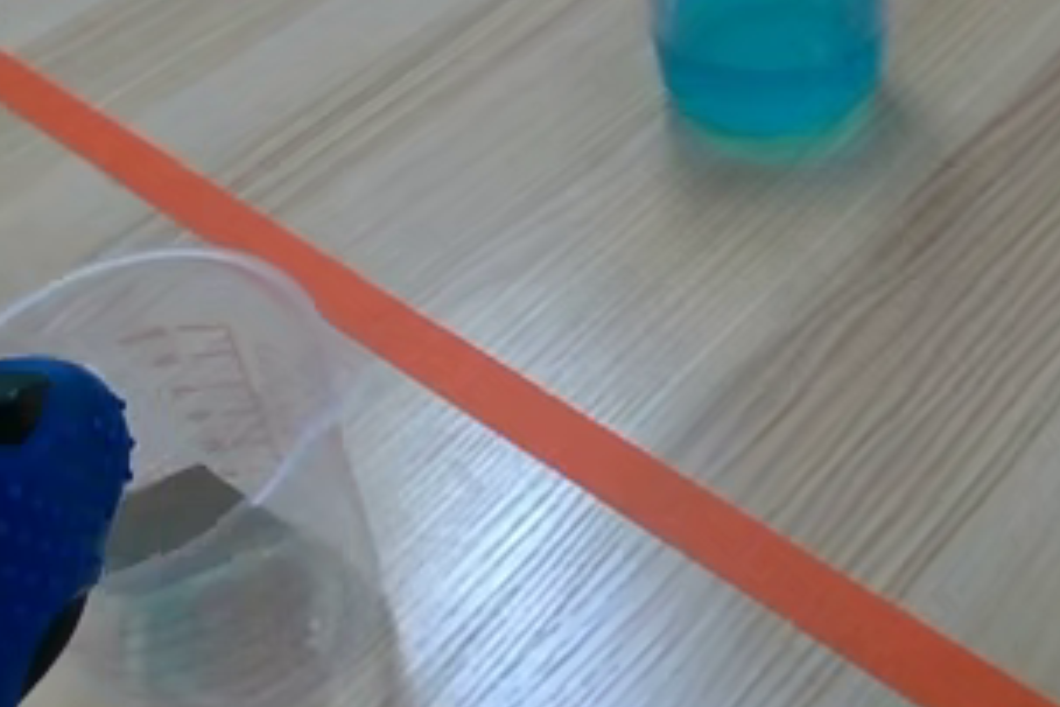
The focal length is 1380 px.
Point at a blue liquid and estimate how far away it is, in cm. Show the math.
Position in the image: (767, 36)
Endpoints: (660, 54), (884, 36)
Size in the image = √((884 − 660)² + (54 − 36)²) = 225 px
Real size ≈ 7.2 cm
Distance from the camera = focal length × real size ÷ size in the image = 1380 × 7.2 ÷ 225 = 44.2 cm
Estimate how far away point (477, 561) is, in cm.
35.6
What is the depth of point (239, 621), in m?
0.285
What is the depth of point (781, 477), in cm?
36.7
